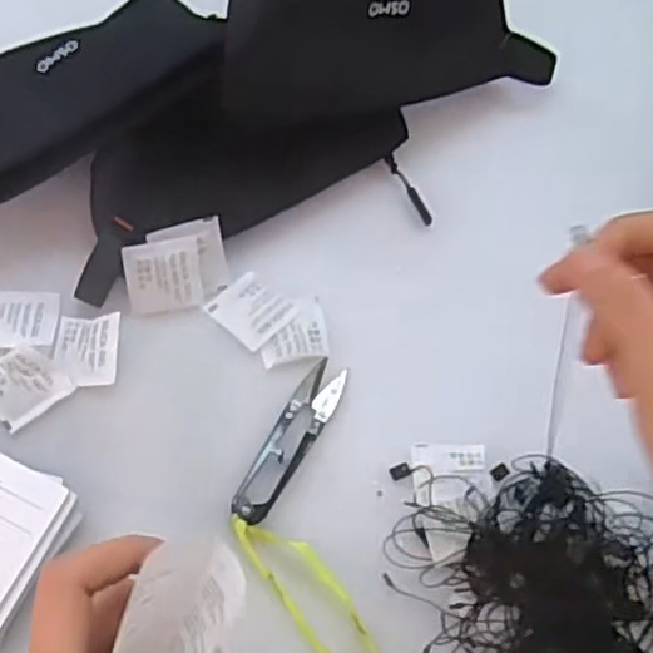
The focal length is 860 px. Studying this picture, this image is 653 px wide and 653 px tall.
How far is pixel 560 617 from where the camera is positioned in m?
0.413

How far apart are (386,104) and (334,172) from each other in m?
0.050

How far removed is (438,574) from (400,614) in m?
0.027

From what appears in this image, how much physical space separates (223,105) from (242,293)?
0.102 metres

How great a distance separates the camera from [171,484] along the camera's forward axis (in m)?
0.425

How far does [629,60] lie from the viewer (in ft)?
1.943

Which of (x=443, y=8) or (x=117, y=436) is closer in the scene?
(x=117, y=436)

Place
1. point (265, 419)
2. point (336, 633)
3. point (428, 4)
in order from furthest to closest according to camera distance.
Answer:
point (428, 4), point (265, 419), point (336, 633)

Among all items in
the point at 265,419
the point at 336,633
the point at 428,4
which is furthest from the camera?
the point at 428,4

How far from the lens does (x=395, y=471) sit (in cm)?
45.0

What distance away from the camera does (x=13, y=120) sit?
454 mm

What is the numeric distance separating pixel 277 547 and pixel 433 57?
0.299 m

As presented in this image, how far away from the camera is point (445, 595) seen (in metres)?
0.422

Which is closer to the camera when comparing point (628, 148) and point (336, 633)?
point (336, 633)

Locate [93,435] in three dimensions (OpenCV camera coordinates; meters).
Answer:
(-0.121, 0.057, 0.437)

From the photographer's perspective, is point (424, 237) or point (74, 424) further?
point (424, 237)

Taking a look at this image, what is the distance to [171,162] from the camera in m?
0.471

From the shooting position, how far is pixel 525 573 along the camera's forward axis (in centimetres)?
42.3

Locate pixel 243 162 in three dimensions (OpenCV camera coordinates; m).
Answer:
(-0.046, -0.092, 0.482)

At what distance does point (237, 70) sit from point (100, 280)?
13.4 centimetres

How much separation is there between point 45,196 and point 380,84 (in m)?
0.203

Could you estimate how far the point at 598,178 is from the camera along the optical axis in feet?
1.775

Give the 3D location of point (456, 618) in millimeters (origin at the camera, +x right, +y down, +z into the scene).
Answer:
(64, 143, 418)
